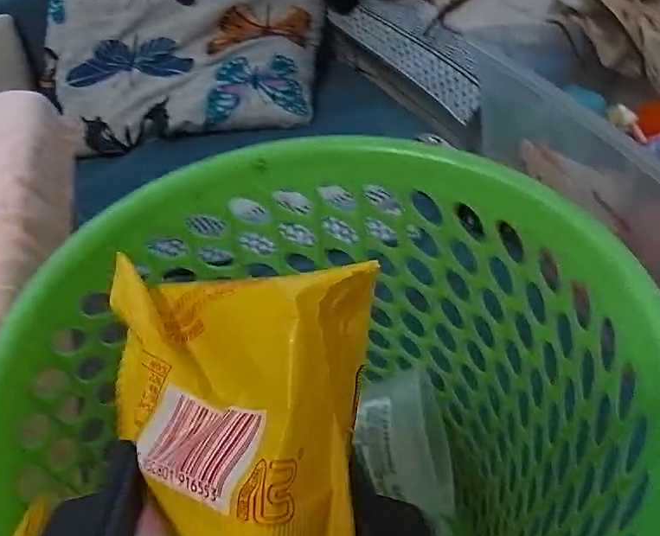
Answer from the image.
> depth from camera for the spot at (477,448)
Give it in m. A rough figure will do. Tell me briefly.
Estimated at 0.32 m.
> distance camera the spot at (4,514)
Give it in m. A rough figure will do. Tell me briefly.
Estimated at 0.13 m.
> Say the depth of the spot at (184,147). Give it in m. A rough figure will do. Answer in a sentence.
That's 0.94 m.
